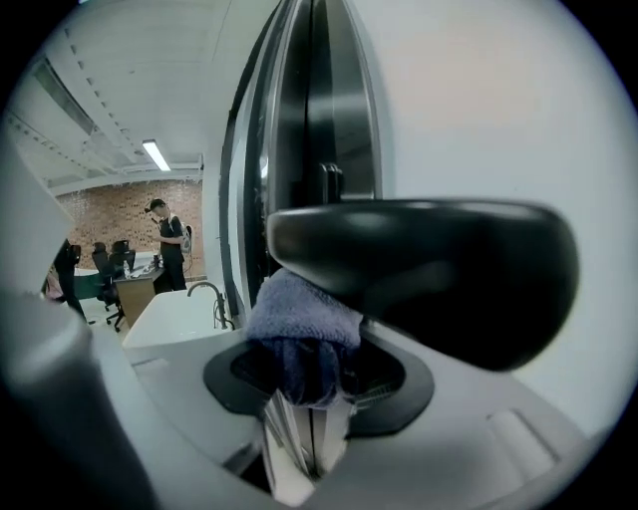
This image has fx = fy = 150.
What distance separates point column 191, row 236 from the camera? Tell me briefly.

Approximately 1.752 m.

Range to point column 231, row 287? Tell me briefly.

1.545 m.

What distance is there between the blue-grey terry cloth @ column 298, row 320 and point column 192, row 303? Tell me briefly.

They're about 1.738 m apart.

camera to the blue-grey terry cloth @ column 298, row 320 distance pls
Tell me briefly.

0.074 m or so.

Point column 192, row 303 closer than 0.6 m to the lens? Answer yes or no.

no

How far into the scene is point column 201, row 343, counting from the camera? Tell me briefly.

I'd estimate 0.061 m.

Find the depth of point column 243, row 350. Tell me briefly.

I'd estimate 0.063 m.

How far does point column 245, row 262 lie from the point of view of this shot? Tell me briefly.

Roughly 0.155 m from the viewpoint.

